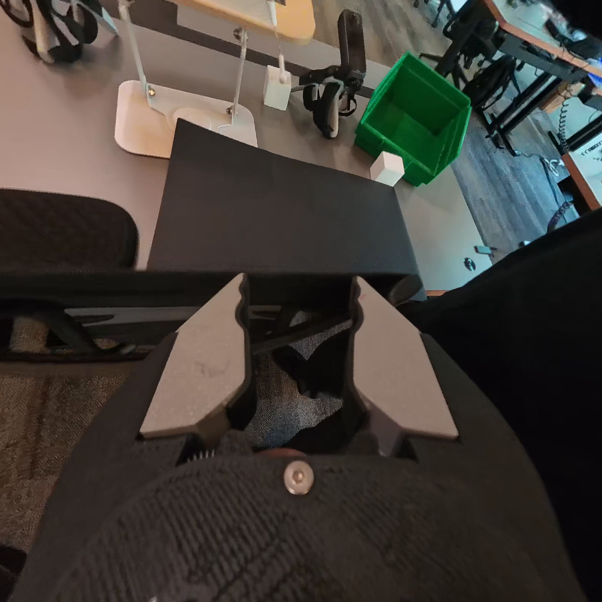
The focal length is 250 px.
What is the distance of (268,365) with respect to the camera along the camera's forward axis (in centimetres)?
112.6

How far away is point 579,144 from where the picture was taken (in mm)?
3027

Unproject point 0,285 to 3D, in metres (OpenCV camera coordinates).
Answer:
(-0.169, -0.009, 0.142)

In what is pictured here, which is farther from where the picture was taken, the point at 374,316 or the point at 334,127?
the point at 334,127

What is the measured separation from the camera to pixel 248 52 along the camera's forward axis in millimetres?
587

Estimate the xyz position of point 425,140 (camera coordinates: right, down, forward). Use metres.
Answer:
(0.344, -0.442, 0.697)

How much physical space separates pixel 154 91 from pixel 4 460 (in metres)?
1.133

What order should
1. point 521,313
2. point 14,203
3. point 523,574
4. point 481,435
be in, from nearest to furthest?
1. point 523,574
2. point 481,435
3. point 521,313
4. point 14,203

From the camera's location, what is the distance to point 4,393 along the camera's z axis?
2.716ft

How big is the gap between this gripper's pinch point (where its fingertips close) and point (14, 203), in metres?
0.390

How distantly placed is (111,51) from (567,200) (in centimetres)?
199.1

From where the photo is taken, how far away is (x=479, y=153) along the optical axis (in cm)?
246.8

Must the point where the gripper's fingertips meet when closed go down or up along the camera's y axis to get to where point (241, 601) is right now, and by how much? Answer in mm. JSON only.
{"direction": "down", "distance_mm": 59}

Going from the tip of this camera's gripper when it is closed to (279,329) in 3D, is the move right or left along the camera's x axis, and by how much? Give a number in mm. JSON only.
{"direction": "left", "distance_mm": 21}

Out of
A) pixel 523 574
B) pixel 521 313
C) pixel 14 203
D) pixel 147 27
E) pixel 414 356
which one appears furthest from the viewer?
pixel 147 27

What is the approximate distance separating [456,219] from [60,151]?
0.770m

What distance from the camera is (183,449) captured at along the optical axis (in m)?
0.058

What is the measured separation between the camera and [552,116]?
3351 mm

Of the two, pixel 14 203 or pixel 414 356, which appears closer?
pixel 414 356

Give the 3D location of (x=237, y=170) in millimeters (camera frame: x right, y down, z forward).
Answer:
(-108, -225, 434)

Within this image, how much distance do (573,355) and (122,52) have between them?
30.13 inches

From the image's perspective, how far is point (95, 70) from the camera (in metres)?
0.430

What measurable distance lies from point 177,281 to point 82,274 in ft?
0.167

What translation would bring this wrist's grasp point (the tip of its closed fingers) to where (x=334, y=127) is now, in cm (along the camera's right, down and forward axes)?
(7.2, -36.3, 39.7)

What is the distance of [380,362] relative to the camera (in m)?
0.080

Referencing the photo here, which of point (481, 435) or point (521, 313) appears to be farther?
point (521, 313)

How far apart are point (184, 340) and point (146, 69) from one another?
24.87 inches
